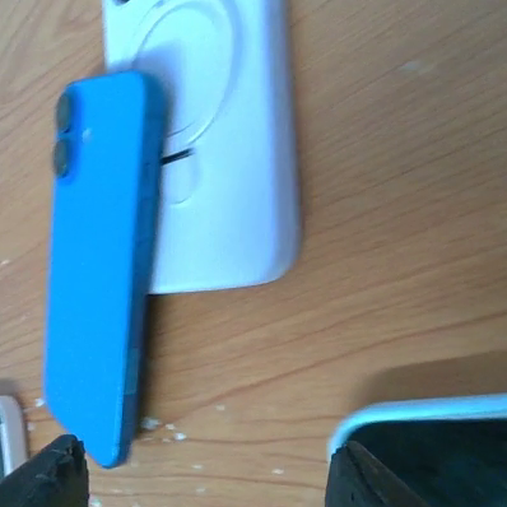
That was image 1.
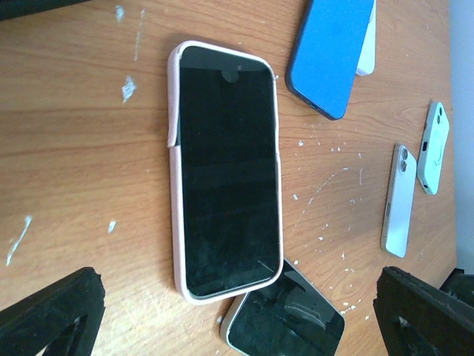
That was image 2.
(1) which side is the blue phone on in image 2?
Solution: right
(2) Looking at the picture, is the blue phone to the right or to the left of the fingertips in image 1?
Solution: left
